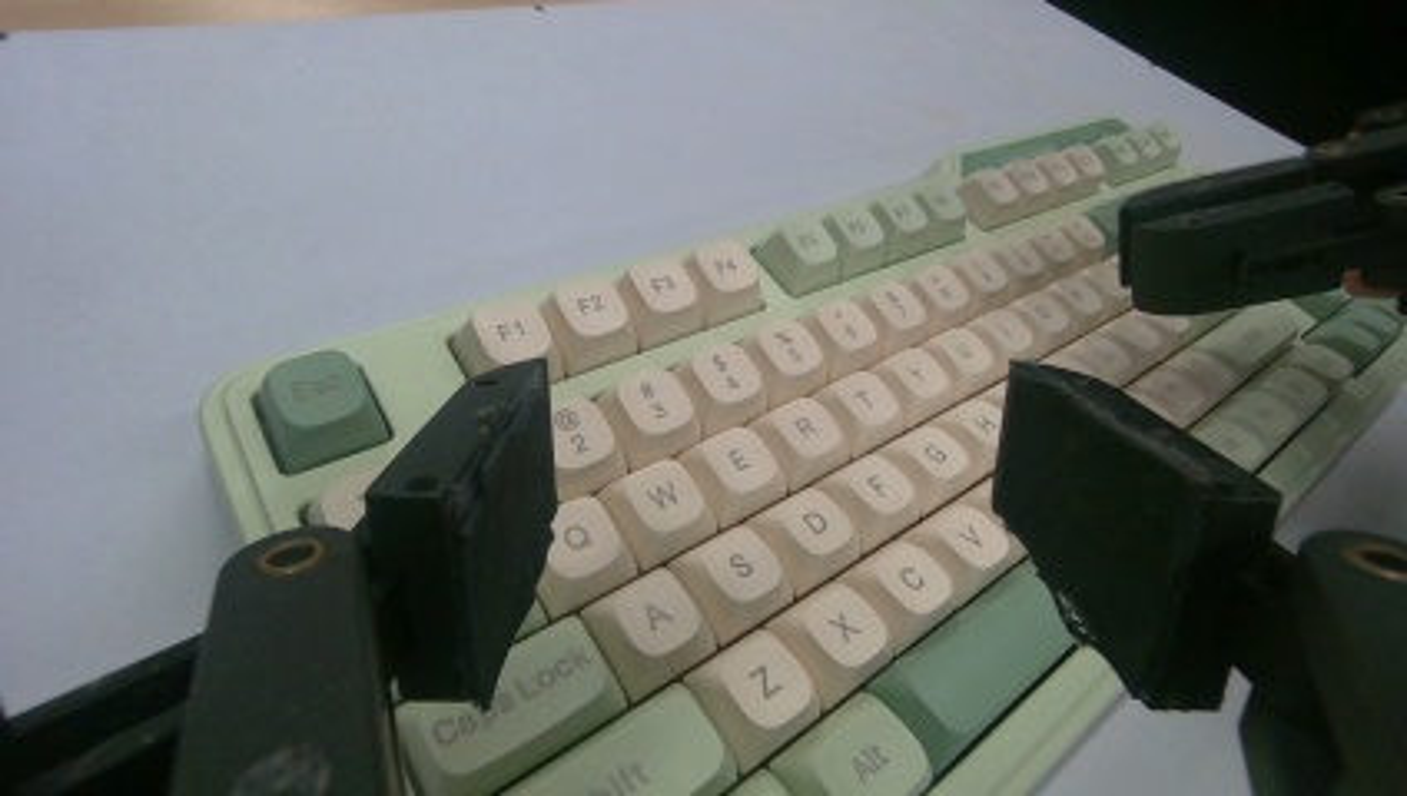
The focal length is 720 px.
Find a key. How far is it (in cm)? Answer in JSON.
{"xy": [652, 635], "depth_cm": 11.9}
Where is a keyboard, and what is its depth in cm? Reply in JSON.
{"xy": [794, 638], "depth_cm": 12.7}
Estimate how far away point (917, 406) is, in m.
0.172
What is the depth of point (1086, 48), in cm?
48.1
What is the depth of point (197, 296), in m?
0.186
